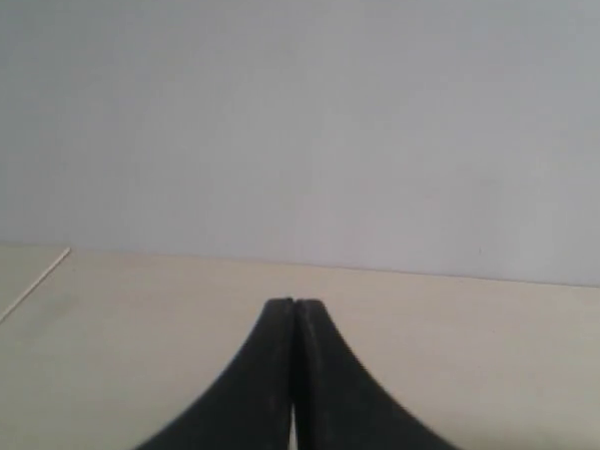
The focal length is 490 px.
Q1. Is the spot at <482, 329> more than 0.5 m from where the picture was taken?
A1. Yep

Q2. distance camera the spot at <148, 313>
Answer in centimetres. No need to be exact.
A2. Approximately 60 cm

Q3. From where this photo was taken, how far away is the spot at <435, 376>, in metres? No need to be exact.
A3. Approximately 0.54 m

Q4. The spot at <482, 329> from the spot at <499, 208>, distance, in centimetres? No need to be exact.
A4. Approximately 16 cm

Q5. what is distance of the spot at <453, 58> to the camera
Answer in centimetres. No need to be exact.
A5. Approximately 56 cm

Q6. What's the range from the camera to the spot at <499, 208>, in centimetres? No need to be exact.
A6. Approximately 66 cm

